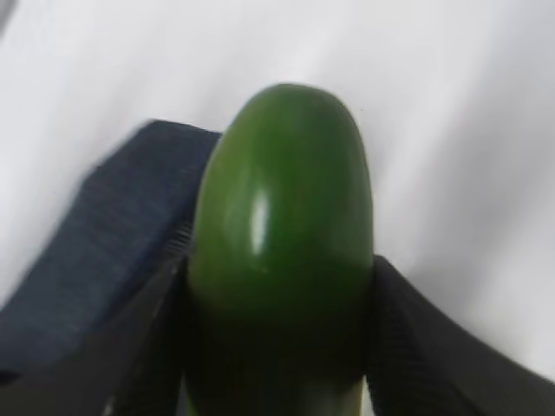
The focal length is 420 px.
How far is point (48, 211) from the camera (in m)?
0.48
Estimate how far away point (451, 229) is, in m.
0.31
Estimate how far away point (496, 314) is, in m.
0.29
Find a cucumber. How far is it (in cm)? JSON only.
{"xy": [280, 262], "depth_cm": 8.6}
